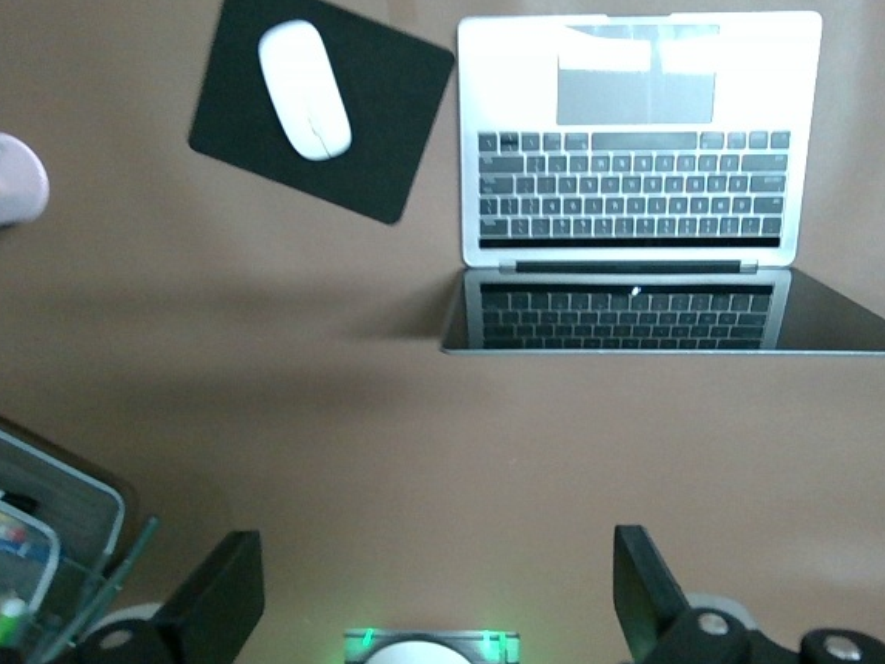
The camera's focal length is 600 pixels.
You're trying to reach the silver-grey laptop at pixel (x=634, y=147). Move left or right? right
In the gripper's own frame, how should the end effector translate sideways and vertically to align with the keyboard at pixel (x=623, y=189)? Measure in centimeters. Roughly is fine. right: 14 centimeters and up: 14 centimeters
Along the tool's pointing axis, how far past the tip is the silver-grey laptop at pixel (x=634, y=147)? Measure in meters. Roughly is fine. 0.37 meters
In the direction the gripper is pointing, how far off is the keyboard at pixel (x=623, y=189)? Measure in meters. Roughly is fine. 0.38 meters
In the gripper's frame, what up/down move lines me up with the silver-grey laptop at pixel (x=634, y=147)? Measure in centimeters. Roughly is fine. up: 18 centimeters
